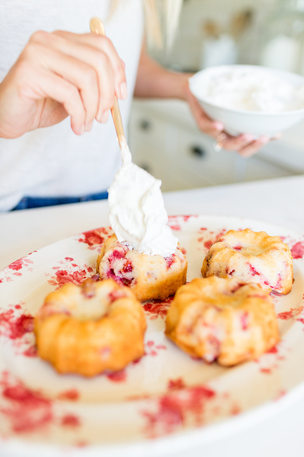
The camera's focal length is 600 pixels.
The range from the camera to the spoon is 46.2 cm.
